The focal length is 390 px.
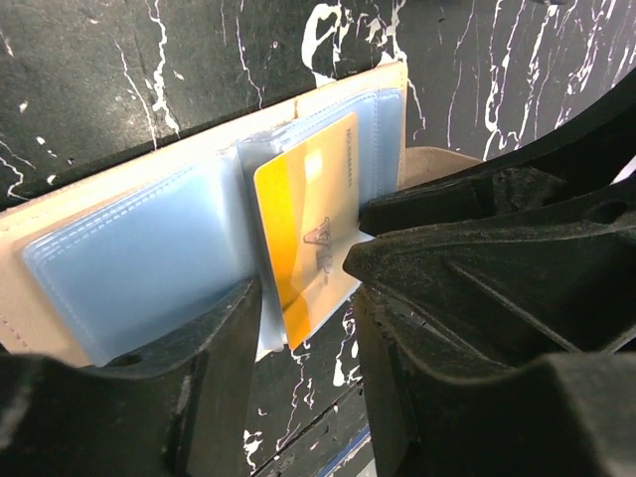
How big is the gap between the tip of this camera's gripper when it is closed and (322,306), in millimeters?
24

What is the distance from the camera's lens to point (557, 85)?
11.58 inches

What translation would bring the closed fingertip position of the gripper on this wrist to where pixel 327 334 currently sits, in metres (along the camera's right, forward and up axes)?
(0.010, 0.057, -0.030)

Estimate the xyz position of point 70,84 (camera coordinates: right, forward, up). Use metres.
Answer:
(-0.055, 0.088, 0.036)

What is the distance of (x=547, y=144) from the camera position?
14.3cm

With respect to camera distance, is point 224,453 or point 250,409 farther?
point 250,409

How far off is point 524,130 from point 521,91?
0.04 m

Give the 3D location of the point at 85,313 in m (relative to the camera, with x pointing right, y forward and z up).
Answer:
(-0.060, 0.102, -0.019)

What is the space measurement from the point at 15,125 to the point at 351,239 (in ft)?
0.40

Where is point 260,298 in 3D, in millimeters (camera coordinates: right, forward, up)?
(-18, 139, -20)

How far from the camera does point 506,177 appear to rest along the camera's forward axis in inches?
5.77

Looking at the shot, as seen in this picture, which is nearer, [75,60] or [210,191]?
[75,60]

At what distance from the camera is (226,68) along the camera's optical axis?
11.1 cm

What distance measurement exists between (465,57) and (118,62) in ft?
0.55

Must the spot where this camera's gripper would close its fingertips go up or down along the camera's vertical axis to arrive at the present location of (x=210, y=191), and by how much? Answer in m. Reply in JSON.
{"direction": "up", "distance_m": 0.034}

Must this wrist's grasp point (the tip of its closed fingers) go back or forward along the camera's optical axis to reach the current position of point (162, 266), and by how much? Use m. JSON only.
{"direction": "back", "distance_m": 0.036}

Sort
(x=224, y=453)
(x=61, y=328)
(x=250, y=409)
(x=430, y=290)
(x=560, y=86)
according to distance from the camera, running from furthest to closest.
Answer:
(x=560, y=86)
(x=250, y=409)
(x=430, y=290)
(x=61, y=328)
(x=224, y=453)

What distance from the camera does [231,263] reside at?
0.13 meters

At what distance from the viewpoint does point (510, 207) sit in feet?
0.50

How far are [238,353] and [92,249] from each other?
1.79 inches

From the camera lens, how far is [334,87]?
0.449 ft

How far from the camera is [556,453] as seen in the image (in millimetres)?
30

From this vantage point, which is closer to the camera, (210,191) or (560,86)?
(210,191)

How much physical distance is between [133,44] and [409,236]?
99 mm

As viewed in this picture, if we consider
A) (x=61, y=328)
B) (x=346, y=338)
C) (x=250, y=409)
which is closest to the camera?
(x=61, y=328)

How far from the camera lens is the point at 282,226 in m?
0.13
